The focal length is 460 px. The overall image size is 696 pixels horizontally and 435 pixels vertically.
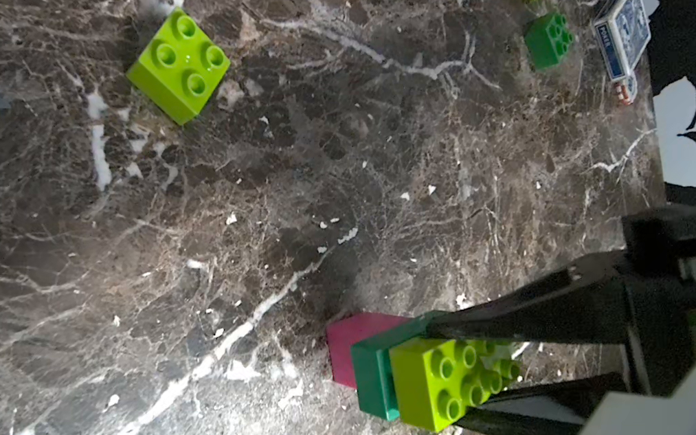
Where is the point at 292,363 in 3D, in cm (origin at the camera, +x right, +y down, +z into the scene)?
(-3.1, 7.4, 24.3)

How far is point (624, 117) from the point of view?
0.587 m

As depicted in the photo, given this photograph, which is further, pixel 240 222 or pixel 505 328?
pixel 240 222

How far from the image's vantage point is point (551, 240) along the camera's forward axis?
451 millimetres

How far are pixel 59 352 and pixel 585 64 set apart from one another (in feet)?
1.764

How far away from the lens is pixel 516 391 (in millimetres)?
219

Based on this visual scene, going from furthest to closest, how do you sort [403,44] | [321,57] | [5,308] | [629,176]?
[629,176] > [403,44] > [321,57] > [5,308]

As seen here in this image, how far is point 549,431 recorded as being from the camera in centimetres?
18.3

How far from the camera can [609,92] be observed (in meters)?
0.565

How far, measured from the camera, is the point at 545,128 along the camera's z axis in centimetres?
45.8

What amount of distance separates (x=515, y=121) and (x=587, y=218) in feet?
0.492

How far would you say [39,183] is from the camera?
0.550ft

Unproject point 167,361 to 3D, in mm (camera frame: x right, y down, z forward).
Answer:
(-82, 61, 196)

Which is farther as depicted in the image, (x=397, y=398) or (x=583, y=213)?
(x=583, y=213)

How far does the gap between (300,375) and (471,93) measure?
0.245 meters

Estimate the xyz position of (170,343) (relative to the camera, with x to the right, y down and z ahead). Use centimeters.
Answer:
(-8.1, 5.4, 19.8)

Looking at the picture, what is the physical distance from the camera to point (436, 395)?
192mm

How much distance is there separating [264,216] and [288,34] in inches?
3.79

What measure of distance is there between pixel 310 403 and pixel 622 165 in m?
0.481

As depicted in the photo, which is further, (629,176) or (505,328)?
(629,176)

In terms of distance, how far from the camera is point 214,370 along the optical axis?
21.1 cm

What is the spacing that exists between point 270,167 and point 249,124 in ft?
0.077

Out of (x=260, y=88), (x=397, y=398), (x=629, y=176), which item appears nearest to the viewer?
(x=397, y=398)
